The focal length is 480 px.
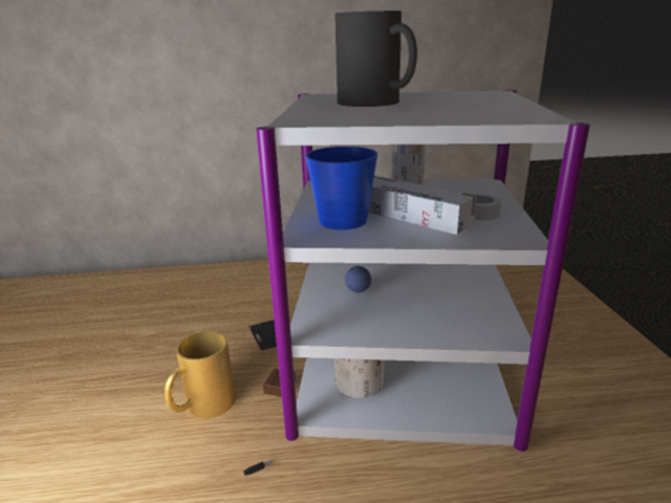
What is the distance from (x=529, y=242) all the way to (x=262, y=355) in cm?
49.1

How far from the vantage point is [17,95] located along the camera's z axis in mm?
1041

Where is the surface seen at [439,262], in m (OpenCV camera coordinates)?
(0.117, 0.012, 0.538)

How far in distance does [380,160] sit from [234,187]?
1.195ft

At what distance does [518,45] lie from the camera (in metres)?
1.113

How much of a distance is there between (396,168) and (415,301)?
0.192 meters

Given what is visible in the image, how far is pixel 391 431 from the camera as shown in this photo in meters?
0.649

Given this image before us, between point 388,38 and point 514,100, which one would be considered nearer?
point 388,38

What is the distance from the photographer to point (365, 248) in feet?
1.767

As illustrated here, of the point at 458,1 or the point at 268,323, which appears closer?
the point at 268,323

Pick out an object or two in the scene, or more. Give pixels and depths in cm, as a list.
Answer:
- card [264,334]: 89.0 cm
- mug [371,58]: 57.8 cm
- cup [342,184]: 55.7 cm

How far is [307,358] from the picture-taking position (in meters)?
0.794

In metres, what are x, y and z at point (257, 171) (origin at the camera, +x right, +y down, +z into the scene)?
(-0.190, -0.195, 1.168)

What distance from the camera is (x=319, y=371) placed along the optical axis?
0.764 meters

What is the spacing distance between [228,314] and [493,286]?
0.513 m

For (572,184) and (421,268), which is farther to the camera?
(421,268)

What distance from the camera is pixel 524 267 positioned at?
1.107 m

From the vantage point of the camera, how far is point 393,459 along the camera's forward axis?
2.055ft
